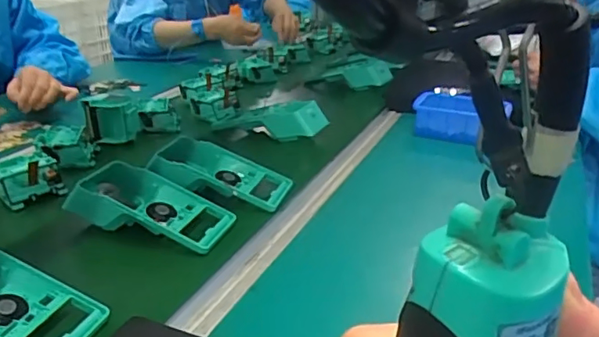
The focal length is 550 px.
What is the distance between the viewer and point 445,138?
89.3 cm

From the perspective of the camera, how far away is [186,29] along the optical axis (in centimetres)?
128.1

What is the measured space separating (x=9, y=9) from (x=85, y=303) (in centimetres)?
82.1

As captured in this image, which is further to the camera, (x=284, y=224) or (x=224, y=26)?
(x=224, y=26)

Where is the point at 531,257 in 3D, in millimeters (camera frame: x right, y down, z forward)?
(57, 22, 135)

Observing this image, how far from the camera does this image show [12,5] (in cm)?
107.1

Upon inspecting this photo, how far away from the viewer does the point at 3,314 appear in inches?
17.70

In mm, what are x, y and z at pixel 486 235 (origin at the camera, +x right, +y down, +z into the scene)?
(47, 17, 139)

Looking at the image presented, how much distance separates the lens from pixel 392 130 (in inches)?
36.69

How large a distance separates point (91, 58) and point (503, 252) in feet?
6.653

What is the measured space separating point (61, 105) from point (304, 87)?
1.631 feet

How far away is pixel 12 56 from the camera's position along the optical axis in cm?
110.6

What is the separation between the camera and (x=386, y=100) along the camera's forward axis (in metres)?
1.112

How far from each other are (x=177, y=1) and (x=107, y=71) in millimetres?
252

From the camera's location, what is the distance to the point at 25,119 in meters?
0.906

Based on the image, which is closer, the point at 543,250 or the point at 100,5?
the point at 543,250

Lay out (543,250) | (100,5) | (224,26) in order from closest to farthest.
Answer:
(543,250) < (224,26) < (100,5)

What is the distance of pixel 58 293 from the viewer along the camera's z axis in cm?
47.5

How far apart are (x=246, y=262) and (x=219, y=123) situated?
423 millimetres

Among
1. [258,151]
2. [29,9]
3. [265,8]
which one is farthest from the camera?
[265,8]

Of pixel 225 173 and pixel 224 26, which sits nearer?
pixel 225 173

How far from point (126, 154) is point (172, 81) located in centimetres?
56.8

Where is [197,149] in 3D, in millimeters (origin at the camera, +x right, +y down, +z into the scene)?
(-138, -25, 739)
